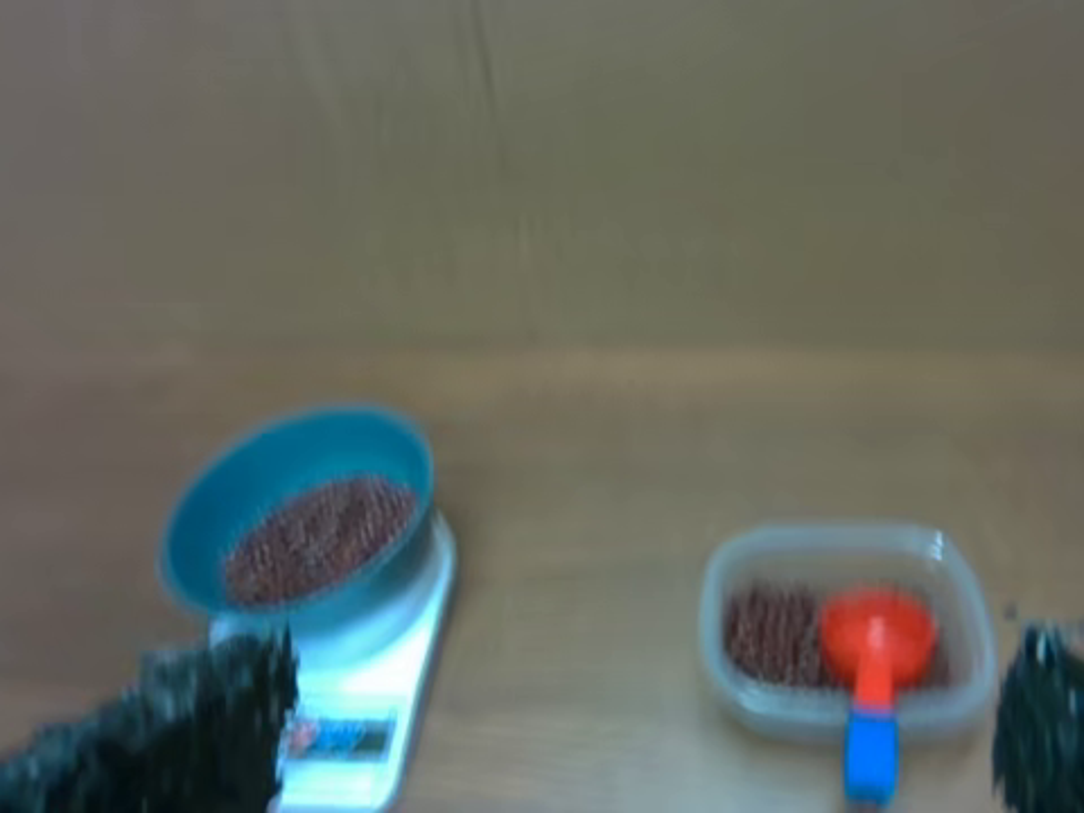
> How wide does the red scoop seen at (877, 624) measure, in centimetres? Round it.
Close to 6 centimetres.
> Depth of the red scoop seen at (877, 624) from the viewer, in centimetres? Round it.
Roughly 42 centimetres from the viewpoint.
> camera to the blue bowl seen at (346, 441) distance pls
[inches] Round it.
The blue bowl seen at (346, 441) sits about 21 inches away.
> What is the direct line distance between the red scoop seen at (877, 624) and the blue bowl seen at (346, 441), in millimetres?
Looks like 379 millimetres.
